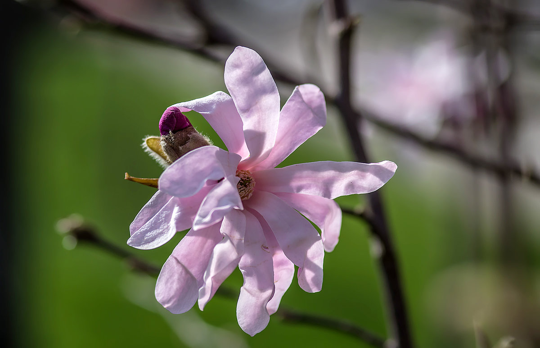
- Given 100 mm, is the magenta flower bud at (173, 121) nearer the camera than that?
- no
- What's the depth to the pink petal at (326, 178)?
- 250 mm
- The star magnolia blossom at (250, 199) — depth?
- 266 mm
